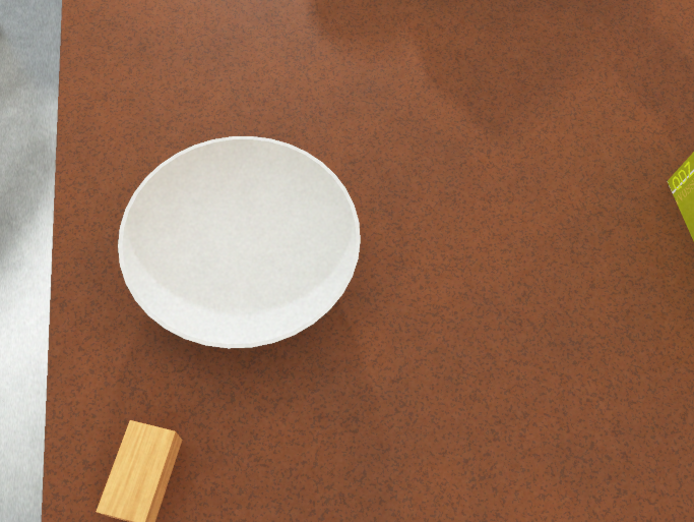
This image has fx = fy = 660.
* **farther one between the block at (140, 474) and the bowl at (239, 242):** bowl
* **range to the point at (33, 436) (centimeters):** 128.3
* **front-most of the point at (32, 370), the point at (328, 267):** point at (328, 267)
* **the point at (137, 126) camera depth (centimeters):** 57.9
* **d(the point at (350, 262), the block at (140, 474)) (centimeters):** 20.4
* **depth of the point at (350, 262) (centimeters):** 49.2
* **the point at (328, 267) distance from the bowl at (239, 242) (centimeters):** 7.7
